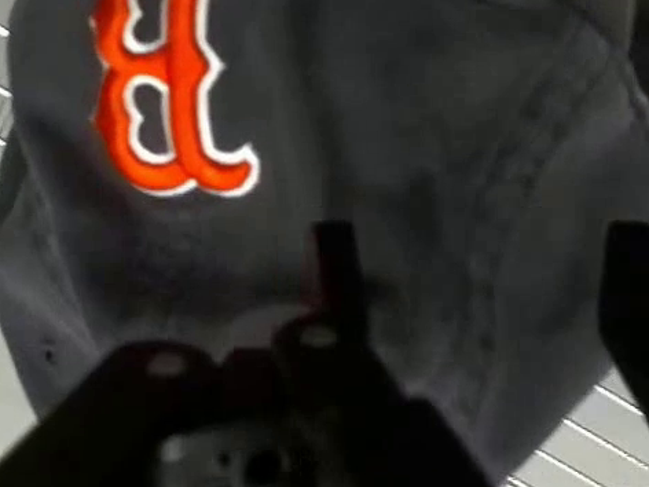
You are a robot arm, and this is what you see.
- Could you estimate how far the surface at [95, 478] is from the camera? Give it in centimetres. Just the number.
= 9.9
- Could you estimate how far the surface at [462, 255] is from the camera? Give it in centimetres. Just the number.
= 18.0
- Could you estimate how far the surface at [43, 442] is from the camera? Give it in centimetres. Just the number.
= 10.5
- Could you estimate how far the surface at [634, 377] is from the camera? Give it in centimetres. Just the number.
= 15.5
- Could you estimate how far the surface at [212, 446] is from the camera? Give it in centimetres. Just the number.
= 11.7
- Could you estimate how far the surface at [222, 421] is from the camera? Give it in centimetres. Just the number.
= 11.8
